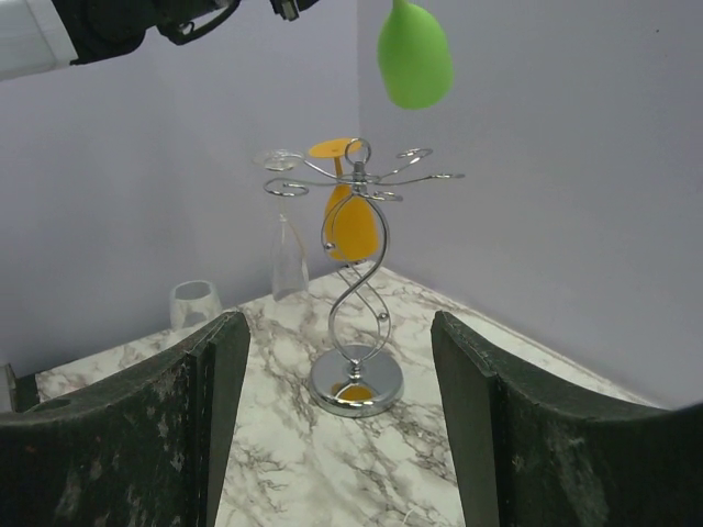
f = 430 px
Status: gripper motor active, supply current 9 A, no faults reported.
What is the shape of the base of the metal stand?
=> The base of the metal stand is round, like a disc.
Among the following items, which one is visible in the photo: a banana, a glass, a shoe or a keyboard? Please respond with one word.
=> Glass
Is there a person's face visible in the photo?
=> No, there is not.
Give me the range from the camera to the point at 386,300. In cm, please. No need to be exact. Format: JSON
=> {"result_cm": 90}
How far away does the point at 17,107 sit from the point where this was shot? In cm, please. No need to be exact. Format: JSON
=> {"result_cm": 59}
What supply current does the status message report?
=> 9 A
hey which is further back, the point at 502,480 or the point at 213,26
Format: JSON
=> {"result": "point at 213,26"}
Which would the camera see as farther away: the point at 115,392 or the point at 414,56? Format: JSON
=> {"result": "point at 414,56"}
